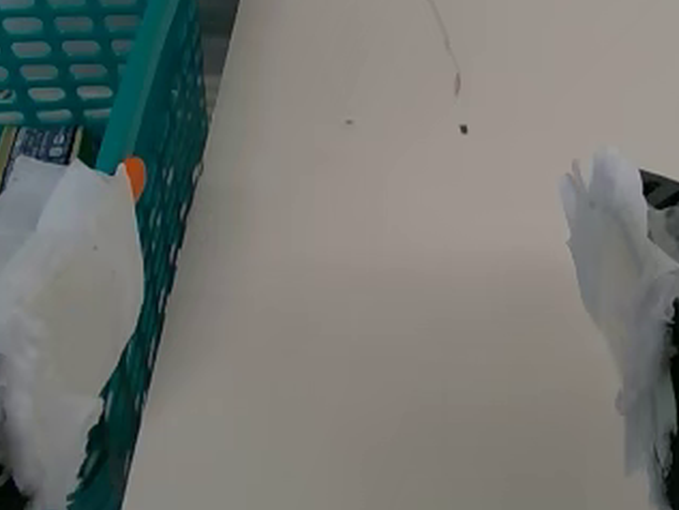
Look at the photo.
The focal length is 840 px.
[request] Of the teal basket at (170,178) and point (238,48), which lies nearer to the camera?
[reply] teal basket at (170,178)
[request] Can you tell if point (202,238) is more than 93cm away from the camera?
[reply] No
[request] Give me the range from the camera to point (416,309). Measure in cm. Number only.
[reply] 35.3
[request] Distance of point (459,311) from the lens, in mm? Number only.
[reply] 350
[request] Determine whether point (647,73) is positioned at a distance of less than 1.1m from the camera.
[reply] Yes
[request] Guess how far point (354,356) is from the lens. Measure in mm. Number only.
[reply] 342
